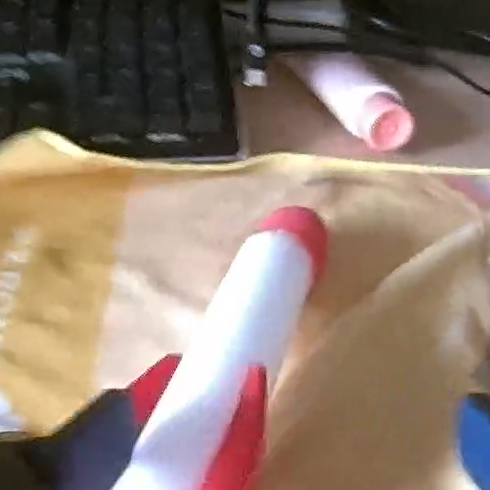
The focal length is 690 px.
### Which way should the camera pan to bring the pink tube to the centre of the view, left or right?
right

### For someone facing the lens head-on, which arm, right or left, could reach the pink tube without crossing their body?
left

